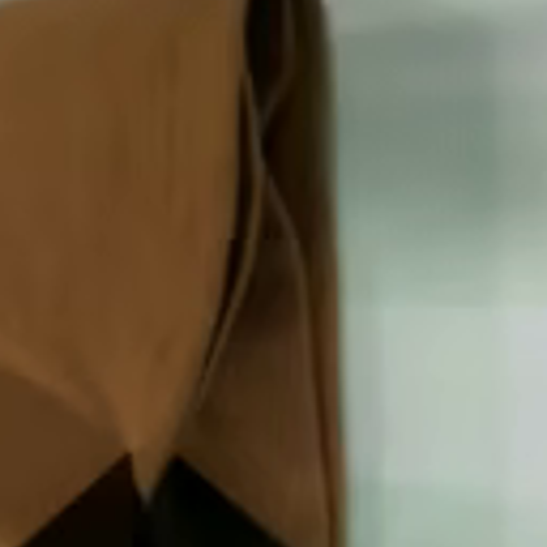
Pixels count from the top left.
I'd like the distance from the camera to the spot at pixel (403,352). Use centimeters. 20.5
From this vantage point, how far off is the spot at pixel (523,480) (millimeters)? 201
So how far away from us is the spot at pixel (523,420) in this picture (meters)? 0.197
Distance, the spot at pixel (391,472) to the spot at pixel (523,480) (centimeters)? 2.8
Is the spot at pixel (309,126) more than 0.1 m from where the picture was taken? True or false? true
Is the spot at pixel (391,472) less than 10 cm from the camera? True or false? false
